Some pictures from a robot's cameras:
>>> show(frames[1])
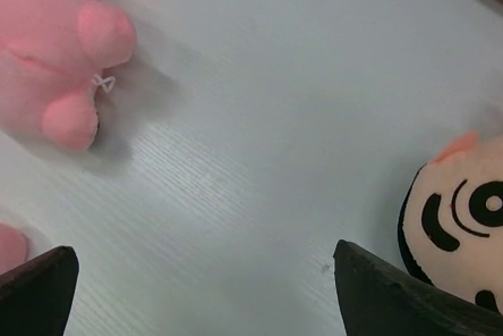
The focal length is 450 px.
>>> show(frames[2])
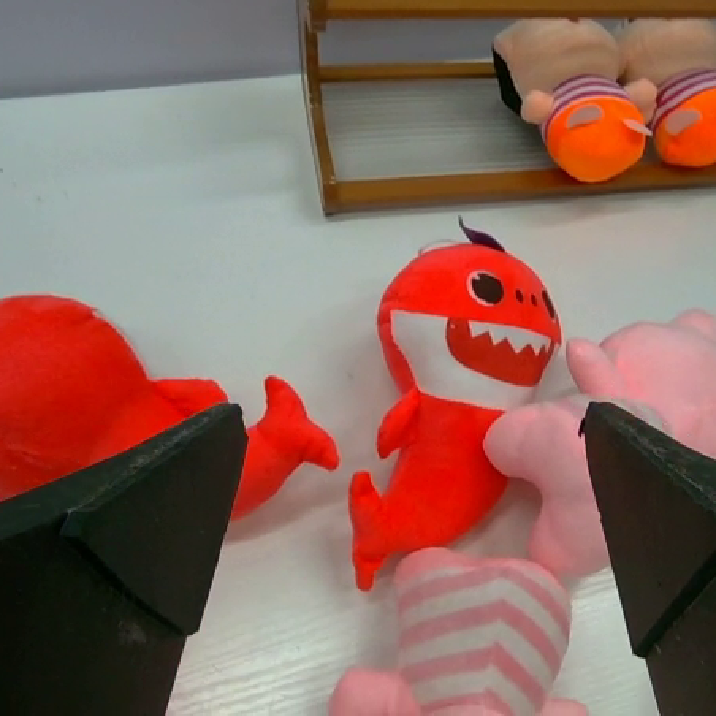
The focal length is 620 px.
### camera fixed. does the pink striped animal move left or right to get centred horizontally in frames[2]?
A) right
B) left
B

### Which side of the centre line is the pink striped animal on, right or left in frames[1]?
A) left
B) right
A

